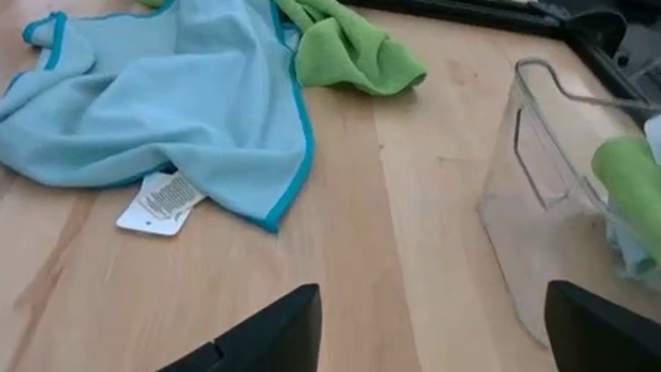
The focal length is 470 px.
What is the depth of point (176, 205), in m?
0.29
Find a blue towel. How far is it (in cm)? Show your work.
Pixel: (160, 89)
Edges: (38, 61), (307, 116)
Size in the image = √((307 - 38)² + (116 - 61)²) = 275 px
Actual size ≈ 21.4 cm
Depth = focal length × actual size / size in the image = 470 × 21.4 / 275 = 36.6 cm
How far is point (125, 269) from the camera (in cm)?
25.4
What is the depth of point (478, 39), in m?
0.60
